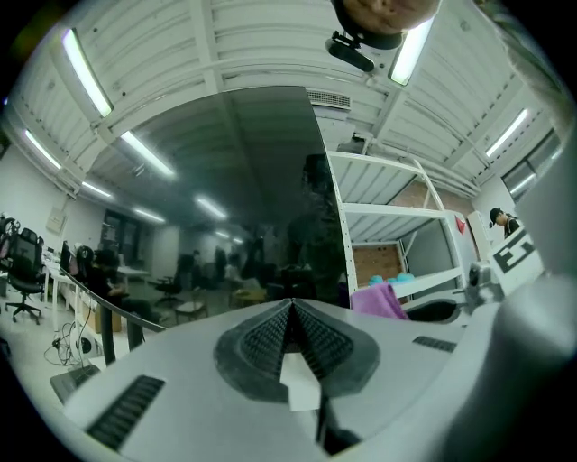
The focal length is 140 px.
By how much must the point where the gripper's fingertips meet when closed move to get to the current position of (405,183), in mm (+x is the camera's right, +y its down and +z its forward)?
(1054, -519, 874)

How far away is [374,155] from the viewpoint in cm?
143.2

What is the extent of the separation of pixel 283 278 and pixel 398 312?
0.429 ft

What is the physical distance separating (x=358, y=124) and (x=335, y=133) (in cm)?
44.1

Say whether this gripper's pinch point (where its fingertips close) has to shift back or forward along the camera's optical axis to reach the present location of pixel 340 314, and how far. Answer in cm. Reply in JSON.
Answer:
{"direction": "back", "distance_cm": 3.2}

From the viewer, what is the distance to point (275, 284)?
0.155 meters

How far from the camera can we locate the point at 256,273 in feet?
0.507

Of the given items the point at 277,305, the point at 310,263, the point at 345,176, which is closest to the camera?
the point at 277,305

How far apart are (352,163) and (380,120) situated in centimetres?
111.2

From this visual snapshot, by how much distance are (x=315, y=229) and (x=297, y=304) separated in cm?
11.0

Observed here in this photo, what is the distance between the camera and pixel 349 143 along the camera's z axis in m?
1.368

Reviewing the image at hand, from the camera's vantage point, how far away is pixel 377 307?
109mm

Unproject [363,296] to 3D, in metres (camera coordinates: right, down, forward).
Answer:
(0.077, 0.064, 0.123)

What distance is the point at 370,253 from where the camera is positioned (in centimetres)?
115.2

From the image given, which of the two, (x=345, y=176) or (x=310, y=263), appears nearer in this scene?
(x=310, y=263)

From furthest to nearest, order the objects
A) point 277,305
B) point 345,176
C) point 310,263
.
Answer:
point 345,176, point 310,263, point 277,305

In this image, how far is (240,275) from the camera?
15.2 cm

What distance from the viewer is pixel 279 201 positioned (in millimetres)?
193

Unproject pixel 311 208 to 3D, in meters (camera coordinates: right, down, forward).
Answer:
(0.032, -0.037, 0.193)

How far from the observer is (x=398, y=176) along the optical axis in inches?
36.10

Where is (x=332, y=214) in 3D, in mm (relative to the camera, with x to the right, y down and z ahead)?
(63, -29, 194)

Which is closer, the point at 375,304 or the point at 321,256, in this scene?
the point at 375,304

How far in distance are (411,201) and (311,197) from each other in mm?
2140

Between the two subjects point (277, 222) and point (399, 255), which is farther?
point (399, 255)

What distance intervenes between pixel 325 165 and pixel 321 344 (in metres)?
0.257

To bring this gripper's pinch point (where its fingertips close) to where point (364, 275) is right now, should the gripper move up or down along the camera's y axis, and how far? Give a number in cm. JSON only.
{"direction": "down", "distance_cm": 31.3}

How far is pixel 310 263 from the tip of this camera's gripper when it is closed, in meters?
0.068
